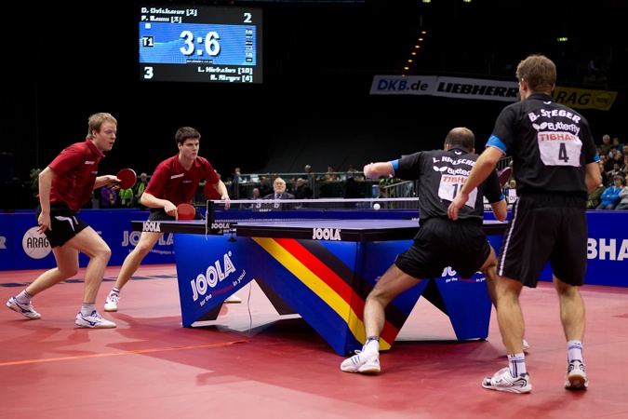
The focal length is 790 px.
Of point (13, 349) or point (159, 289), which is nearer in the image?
point (13, 349)

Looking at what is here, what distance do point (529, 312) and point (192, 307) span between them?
11.4 feet

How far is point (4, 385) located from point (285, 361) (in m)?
1.82

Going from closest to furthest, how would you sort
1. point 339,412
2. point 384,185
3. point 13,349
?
point 339,412, point 13,349, point 384,185

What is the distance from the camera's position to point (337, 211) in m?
15.2

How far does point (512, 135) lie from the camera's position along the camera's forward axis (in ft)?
14.9

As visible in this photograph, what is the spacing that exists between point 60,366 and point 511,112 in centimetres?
338

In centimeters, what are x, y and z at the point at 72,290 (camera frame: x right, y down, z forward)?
(-307, 103, 1006)

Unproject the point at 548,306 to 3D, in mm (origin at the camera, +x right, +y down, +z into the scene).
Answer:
(2525, 1047, 8531)

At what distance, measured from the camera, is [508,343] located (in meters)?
4.54

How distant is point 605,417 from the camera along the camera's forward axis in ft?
13.1

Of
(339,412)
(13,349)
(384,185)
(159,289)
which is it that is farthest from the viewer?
(384,185)

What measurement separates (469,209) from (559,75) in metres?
22.7

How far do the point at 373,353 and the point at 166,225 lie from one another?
2495 mm

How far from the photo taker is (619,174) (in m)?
16.2

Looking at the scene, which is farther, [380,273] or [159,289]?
[159,289]

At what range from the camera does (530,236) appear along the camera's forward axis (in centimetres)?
448

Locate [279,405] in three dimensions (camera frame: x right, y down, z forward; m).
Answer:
(-0.19, 1.05, 4.27)

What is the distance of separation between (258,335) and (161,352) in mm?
1013

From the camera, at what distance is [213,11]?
18.7m

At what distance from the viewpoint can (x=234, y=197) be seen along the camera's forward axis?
780 inches

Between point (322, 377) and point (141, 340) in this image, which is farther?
point (141, 340)

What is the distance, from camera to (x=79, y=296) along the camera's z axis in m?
9.47
